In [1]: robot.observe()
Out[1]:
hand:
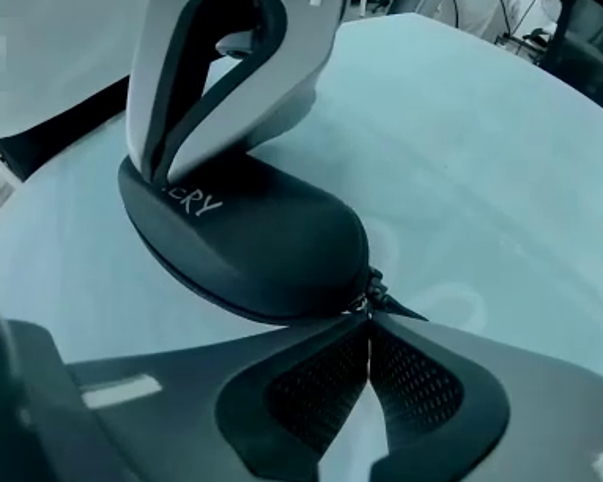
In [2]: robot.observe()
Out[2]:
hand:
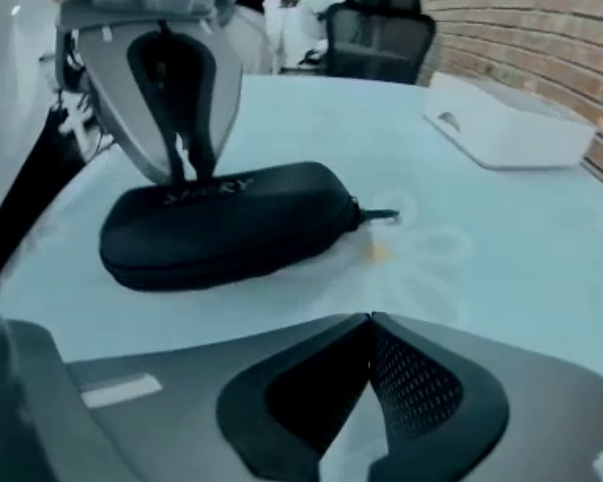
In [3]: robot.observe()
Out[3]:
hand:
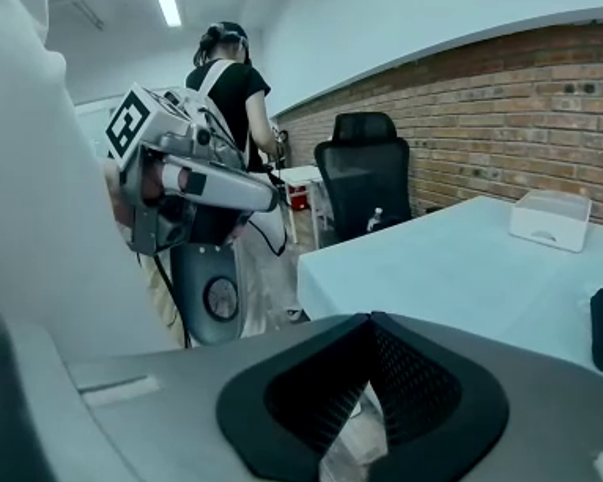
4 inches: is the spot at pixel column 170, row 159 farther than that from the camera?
Yes.
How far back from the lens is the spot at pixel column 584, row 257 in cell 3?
11.9 inches.
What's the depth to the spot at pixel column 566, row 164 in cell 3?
17.4 inches.
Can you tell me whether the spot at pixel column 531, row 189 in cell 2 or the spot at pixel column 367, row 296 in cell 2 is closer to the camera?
The spot at pixel column 367, row 296 in cell 2.
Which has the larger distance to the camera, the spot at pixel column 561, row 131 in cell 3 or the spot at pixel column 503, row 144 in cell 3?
The spot at pixel column 503, row 144 in cell 3.
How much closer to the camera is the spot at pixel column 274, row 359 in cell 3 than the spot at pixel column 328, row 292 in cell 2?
2.6 inches.
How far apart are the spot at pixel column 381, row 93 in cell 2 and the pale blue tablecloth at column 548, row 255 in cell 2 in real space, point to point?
18.6 inches.
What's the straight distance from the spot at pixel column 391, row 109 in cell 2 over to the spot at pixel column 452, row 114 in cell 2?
5.3 inches.
